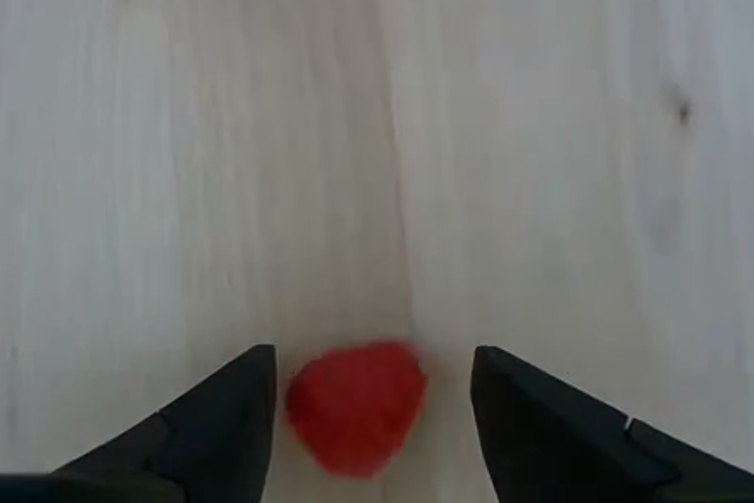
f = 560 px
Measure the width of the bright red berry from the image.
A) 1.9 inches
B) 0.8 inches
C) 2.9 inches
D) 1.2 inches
D)
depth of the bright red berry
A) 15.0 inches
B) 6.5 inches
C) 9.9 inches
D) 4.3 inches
D)
